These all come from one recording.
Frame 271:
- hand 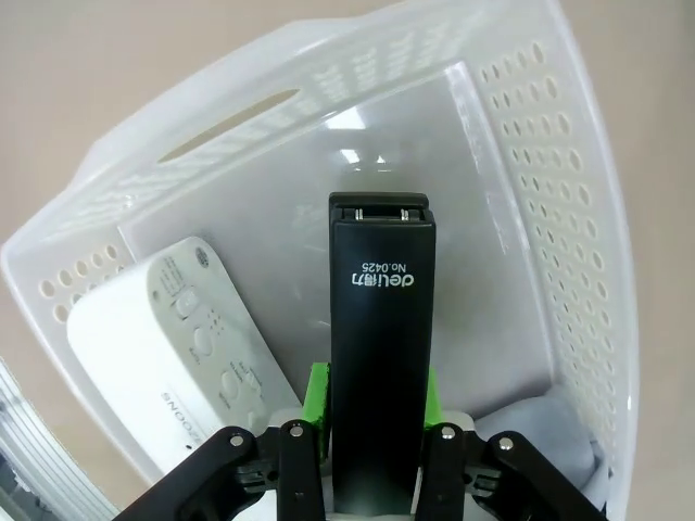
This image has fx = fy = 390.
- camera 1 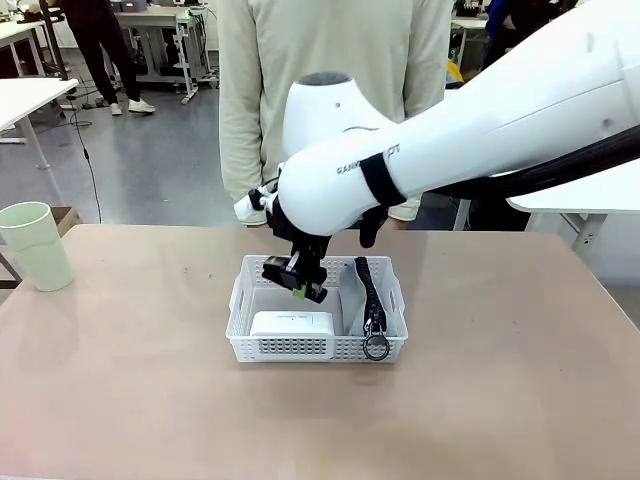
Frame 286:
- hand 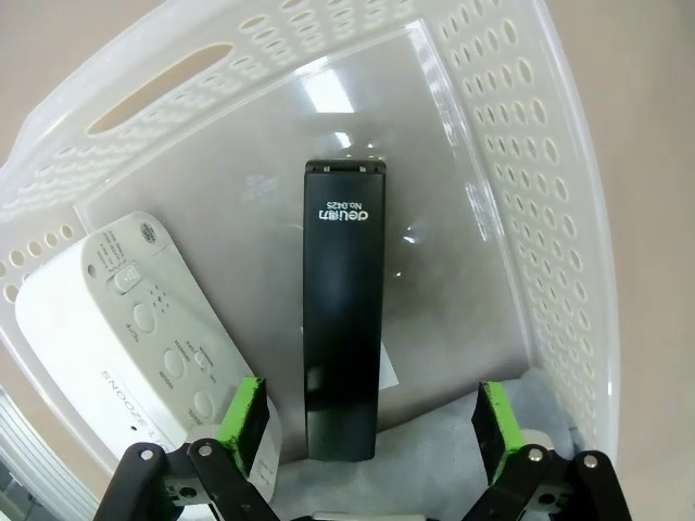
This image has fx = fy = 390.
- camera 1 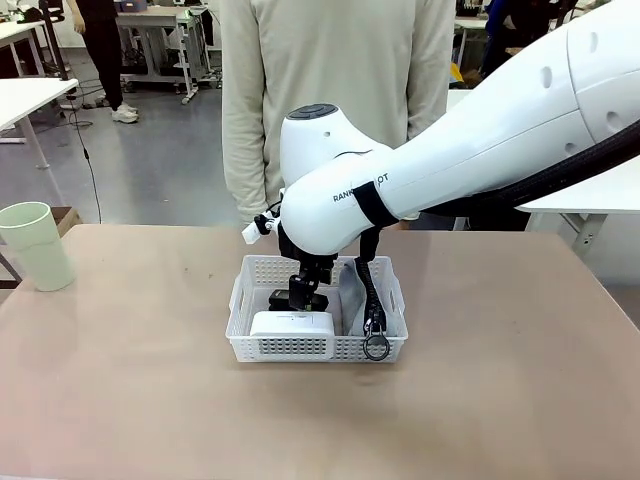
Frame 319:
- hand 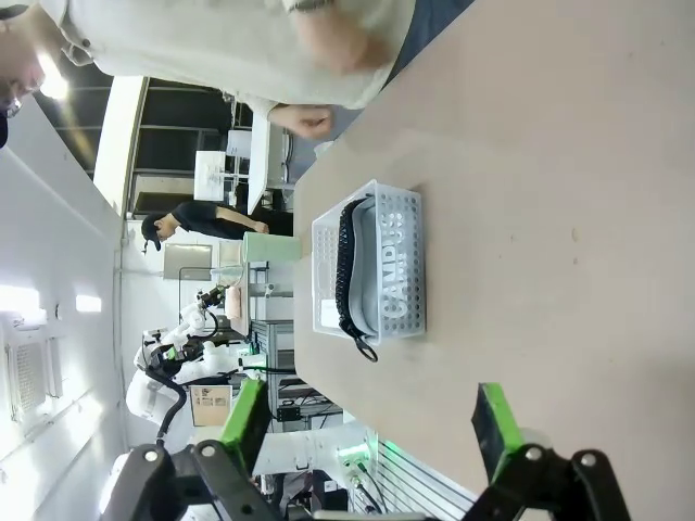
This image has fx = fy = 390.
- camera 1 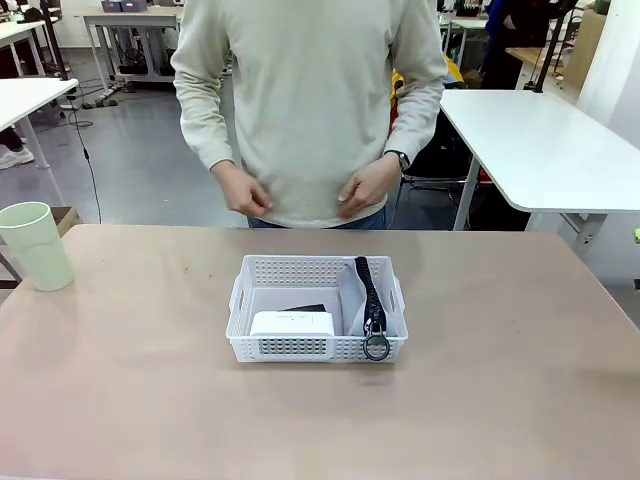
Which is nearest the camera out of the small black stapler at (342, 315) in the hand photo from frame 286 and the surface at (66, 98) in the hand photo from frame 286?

Checking the small black stapler at (342, 315) in the hand photo from frame 286 against the surface at (66, 98) in the hand photo from frame 286, the one with less depth is the surface at (66, 98) in the hand photo from frame 286.

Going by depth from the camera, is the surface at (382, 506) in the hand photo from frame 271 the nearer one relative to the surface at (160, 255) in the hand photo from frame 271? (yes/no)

Yes.

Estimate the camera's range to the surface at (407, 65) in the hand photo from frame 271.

The camera is separated from the surface at (407, 65) in the hand photo from frame 271 by 143 mm.

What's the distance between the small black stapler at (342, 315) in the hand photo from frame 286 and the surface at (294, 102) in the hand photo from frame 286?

From the small black stapler at (342, 315) in the hand photo from frame 286 to the surface at (294, 102) in the hand photo from frame 286 it is 91 mm.

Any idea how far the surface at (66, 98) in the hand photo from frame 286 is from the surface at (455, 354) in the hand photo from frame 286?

The straight-line distance between the surface at (66, 98) in the hand photo from frame 286 and the surface at (455, 354) in the hand photo from frame 286 is 204 mm.

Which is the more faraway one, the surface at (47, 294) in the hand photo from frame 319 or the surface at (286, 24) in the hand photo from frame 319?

Between the surface at (47, 294) in the hand photo from frame 319 and the surface at (286, 24) in the hand photo from frame 319, the more distant from the lens is the surface at (47, 294) in the hand photo from frame 319.

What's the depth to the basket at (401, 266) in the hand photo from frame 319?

From the lens, the basket at (401, 266) in the hand photo from frame 319 is about 507 mm away.

